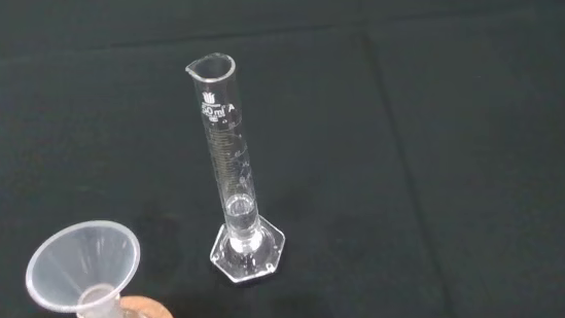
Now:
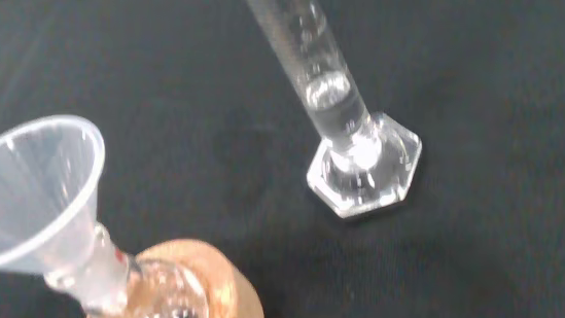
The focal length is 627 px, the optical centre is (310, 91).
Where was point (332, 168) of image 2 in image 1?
[229, 249]
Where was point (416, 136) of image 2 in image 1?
[281, 232]
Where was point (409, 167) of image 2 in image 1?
[277, 251]
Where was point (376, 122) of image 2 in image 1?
[259, 223]
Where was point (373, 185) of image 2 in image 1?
[254, 263]
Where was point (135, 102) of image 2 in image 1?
[64, 184]
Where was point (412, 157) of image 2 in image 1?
[279, 246]
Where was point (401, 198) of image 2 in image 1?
[272, 271]
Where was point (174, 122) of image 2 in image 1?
[101, 205]
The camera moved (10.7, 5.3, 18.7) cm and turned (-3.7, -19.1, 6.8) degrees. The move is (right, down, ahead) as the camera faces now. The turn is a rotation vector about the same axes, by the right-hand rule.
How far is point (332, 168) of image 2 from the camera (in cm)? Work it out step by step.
In image 1: (229, 249)
Lens distortion: small
Without the rotation = (229, 249) rotated by (3.7, 19.1, -6.8) degrees = (457, 205)
Disparity in x = 457 - 332 = 125 px
Pixels from centre = 457 - 310 = 147 px
Depth = (focal length * move right - pixels from centre * move ahead) / disparity = (627 * 10.7 - 147 * 18.7) / 125 = (6708.9 - 2748.9) / 125 = 3960 / 125 = 31.7 cm
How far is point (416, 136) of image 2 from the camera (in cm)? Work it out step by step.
In image 1: (281, 232)
Lens distortion: small
Without the rotation = (281, 232) rotated by (3.7, 19.1, -6.8) degrees = (509, 185)
Disparity in x = 509 - 416 = 93 px
Pixels from centre = 509 - 310 = 199 px
Depth = (focal length * move right - pixels from centre * move ahead) / disparity = (627 * 10.7 - 199 * 18.7) / 93 = (6708.9 - 3721.3) / 93 = 2987.6 / 93 = 32.1 cm
